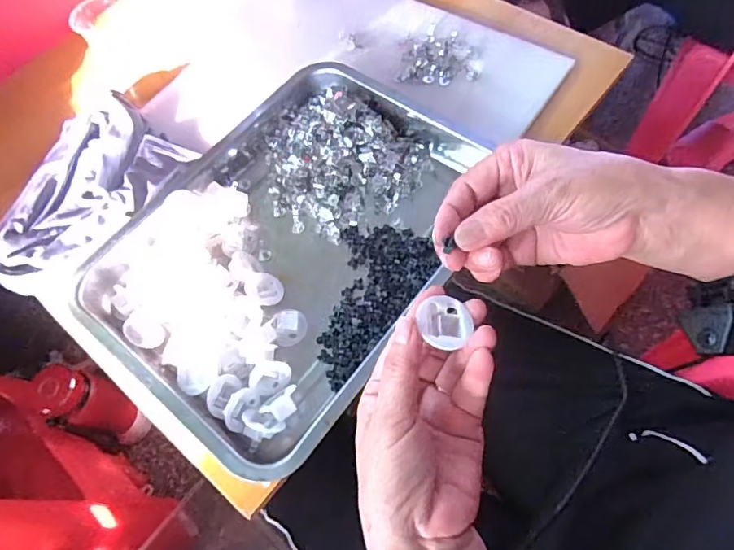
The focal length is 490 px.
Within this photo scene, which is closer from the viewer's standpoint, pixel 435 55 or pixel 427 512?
pixel 427 512

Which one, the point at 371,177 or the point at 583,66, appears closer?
the point at 371,177

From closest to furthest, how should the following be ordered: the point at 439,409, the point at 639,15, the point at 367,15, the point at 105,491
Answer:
the point at 439,409, the point at 367,15, the point at 105,491, the point at 639,15

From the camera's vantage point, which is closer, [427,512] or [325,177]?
[427,512]

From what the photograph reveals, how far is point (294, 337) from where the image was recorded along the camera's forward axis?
0.441 m

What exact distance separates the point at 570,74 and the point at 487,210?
1.267 feet

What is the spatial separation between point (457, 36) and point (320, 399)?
449 mm

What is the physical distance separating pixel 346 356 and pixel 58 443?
64.8 centimetres

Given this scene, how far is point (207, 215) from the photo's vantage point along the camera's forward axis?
48.3 centimetres

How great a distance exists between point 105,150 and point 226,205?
0.529ft

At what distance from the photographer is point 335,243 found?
48.3 centimetres

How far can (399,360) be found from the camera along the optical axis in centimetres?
27.8

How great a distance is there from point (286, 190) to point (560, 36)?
383 millimetres

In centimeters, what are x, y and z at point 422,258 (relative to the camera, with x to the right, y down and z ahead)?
(5.2, -1.5, 45.7)

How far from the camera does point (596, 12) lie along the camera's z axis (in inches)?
41.53

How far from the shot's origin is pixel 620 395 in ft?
1.513

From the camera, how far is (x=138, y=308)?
45.7cm

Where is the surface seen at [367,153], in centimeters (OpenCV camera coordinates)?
(0.0, -12.4, 50.4)

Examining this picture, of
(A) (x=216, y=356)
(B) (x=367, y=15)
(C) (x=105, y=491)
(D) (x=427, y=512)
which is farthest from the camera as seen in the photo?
(C) (x=105, y=491)

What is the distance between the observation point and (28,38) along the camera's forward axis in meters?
0.626

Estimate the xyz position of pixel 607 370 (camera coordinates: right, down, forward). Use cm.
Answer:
(23.8, 9.5, 48.8)

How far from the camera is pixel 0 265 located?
1.511 ft

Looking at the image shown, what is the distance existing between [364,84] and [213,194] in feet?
0.643
